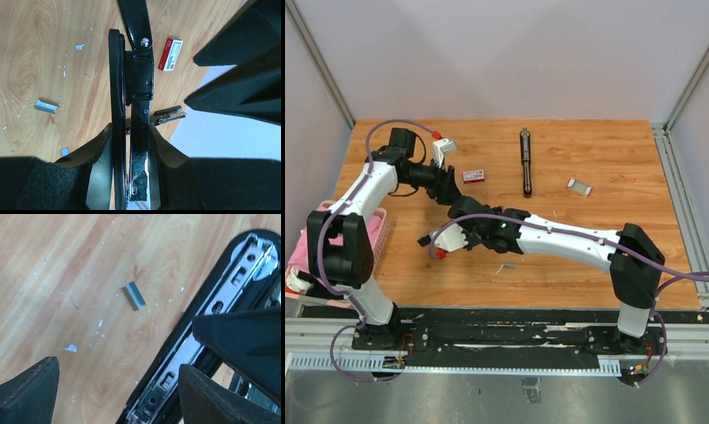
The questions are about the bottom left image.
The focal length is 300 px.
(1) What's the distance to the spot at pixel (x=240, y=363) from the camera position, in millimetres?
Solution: Around 166 millimetres.
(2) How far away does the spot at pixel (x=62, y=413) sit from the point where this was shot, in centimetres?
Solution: Around 28.0 centimetres.
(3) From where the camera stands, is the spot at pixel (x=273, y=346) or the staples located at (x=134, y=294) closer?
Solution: The spot at pixel (x=273, y=346).
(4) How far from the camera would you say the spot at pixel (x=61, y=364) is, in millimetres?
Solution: Around 284 millimetres.
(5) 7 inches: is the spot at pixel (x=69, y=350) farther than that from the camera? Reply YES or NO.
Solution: YES.
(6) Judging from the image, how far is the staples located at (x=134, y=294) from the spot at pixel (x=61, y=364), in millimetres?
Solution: Around 114 millimetres.
